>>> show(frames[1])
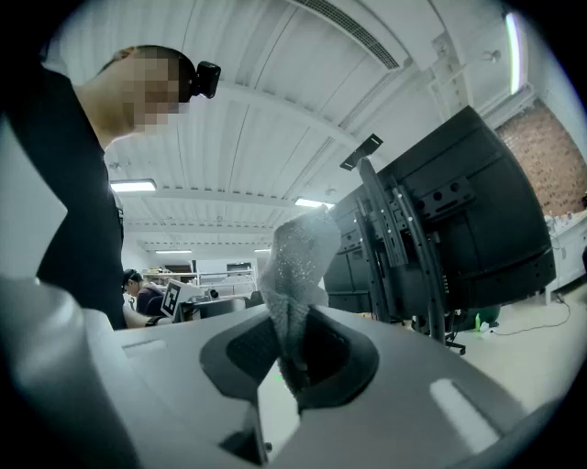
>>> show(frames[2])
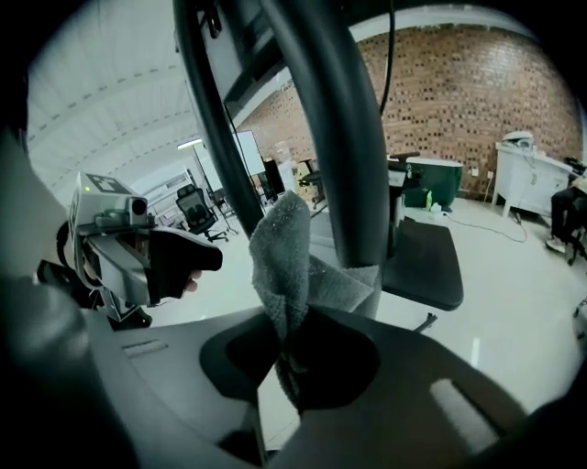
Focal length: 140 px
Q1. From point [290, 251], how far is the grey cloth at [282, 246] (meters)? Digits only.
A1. 0.006

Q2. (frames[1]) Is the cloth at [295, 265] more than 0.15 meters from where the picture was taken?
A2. no

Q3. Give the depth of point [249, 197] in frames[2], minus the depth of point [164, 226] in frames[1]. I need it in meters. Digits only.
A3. -2.592

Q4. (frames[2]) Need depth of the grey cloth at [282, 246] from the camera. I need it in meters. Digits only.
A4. 0.097

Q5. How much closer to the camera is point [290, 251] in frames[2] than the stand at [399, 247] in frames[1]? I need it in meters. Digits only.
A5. 0.351

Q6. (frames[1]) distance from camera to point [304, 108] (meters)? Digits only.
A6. 1.186

